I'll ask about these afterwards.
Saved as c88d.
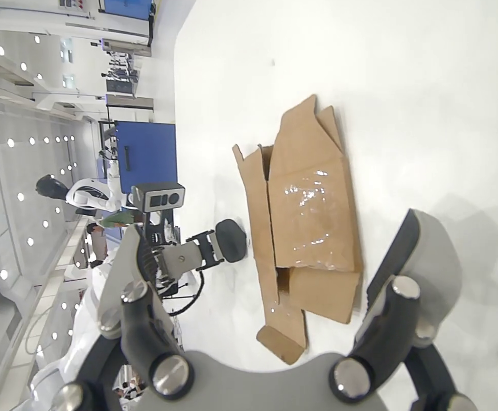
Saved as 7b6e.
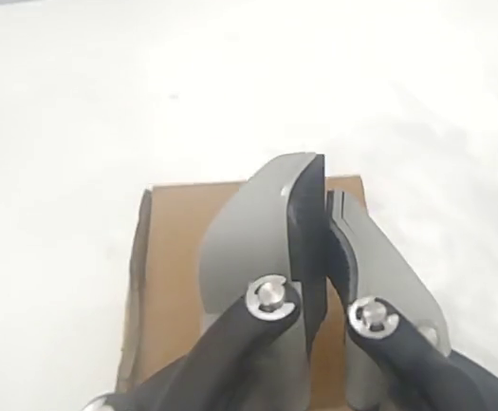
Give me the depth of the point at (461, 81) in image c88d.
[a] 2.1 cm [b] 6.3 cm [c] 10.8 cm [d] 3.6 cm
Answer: [c] 10.8 cm
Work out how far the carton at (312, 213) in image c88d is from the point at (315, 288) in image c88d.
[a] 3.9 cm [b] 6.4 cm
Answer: [b] 6.4 cm
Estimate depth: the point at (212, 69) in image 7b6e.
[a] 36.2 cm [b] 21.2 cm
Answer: [a] 36.2 cm
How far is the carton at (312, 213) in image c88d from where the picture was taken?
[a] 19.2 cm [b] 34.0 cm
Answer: [a] 19.2 cm
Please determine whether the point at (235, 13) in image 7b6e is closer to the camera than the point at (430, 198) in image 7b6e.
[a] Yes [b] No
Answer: [b] No
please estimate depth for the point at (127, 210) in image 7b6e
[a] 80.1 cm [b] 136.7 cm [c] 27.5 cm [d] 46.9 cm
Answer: [c] 27.5 cm
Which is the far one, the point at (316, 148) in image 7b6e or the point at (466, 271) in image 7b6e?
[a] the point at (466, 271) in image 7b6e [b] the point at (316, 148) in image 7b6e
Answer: [b] the point at (316, 148) in image 7b6e
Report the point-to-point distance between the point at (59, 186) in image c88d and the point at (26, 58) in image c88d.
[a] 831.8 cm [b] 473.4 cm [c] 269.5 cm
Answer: [b] 473.4 cm
